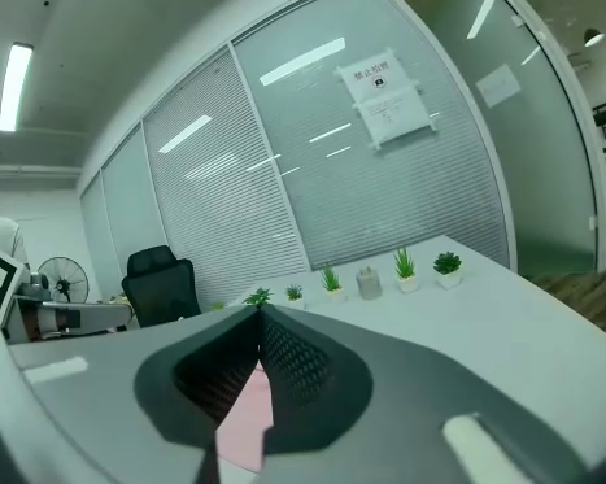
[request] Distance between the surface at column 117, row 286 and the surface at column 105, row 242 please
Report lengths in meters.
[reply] Roughly 0.60 m.
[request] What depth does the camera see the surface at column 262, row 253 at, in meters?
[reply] Roughly 1.18 m.
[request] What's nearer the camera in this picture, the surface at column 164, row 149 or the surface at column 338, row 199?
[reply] The surface at column 338, row 199.
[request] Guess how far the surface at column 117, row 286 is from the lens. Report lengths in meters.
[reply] Roughly 1.85 m.
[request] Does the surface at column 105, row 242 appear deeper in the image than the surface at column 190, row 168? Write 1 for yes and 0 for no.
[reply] 1
